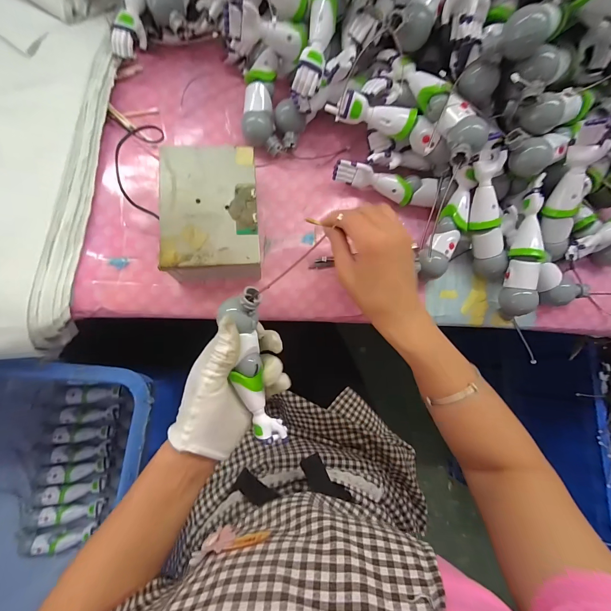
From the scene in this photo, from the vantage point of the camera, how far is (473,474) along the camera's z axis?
31.1cm

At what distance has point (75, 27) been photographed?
345mm

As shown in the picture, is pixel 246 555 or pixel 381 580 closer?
pixel 381 580

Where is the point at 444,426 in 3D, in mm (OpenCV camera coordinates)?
(145, 127, 319)

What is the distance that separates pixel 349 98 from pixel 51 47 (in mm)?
336

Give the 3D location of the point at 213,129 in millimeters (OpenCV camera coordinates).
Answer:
(-111, -213, 369)

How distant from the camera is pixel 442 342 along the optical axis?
29.7 centimetres

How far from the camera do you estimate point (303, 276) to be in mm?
352

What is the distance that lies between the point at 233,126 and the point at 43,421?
69.5 centimetres

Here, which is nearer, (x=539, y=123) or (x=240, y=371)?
(x=240, y=371)

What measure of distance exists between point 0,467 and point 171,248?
0.76m

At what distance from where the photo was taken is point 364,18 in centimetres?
30.5

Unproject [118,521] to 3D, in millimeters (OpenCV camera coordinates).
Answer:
(-154, 178, 252)

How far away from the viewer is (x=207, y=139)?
14.41 inches

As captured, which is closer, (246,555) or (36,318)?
(246,555)

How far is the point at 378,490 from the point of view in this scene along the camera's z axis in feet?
1.28

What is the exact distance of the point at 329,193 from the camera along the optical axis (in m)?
0.37

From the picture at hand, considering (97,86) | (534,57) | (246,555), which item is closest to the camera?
(246,555)

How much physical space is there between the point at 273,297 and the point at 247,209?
0.10 meters

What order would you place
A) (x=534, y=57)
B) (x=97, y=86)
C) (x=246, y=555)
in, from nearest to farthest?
1. (x=246, y=555)
2. (x=534, y=57)
3. (x=97, y=86)

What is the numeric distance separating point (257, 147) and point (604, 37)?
36.7 centimetres

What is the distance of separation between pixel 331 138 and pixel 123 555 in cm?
46.7

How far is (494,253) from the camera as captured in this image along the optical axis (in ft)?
1.14
